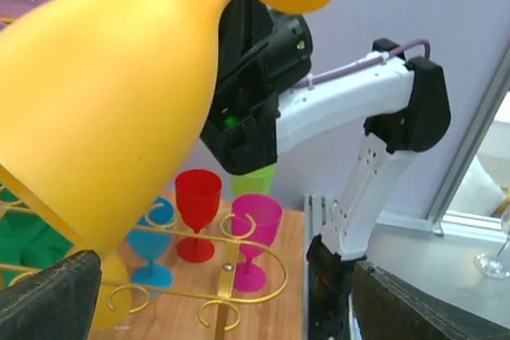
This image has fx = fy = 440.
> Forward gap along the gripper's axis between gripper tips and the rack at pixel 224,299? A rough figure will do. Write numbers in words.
eighty-nine millimetres
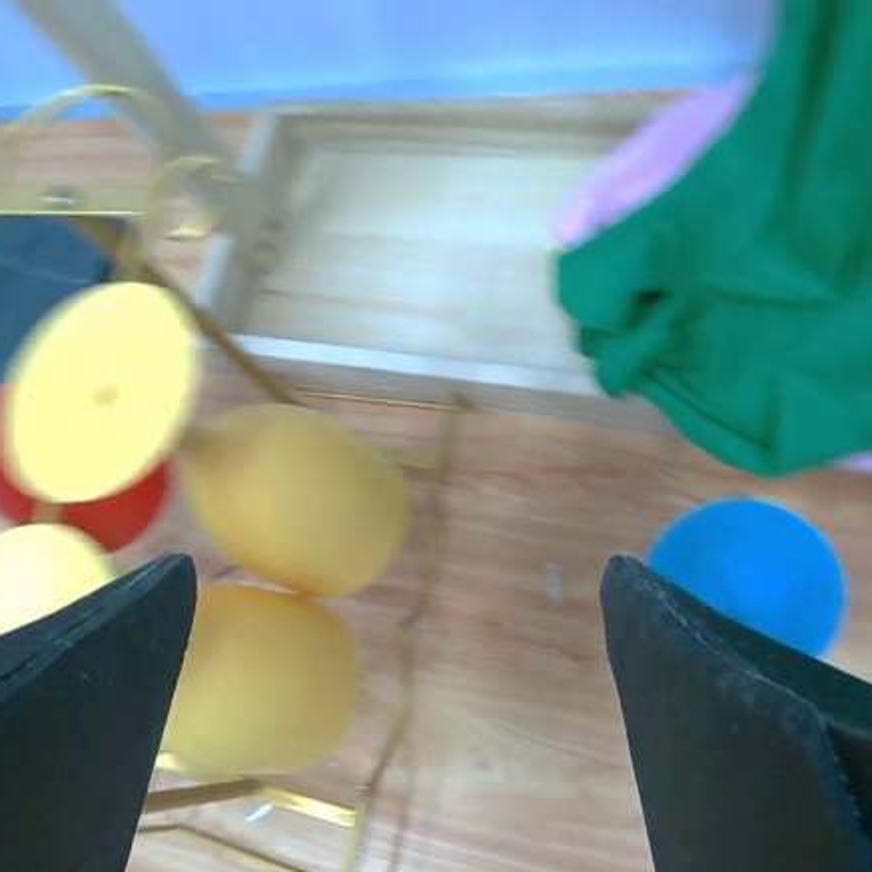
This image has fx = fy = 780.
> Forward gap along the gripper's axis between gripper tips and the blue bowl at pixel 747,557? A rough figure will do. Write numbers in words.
one hundred thirty-five millimetres
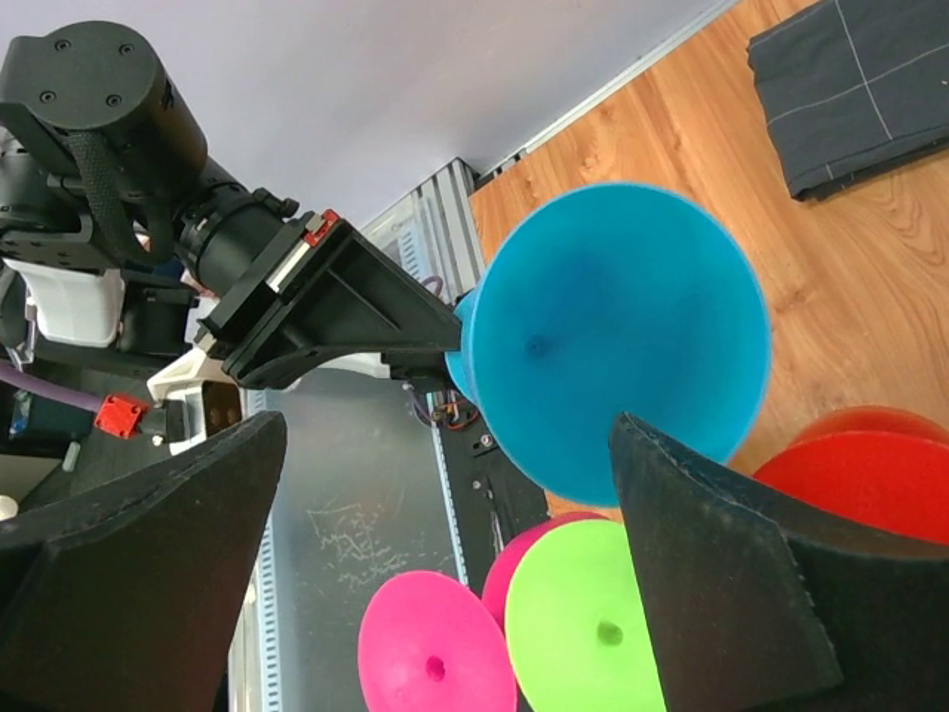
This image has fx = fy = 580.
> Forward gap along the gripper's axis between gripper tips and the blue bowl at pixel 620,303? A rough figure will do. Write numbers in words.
fifty-six millimetres
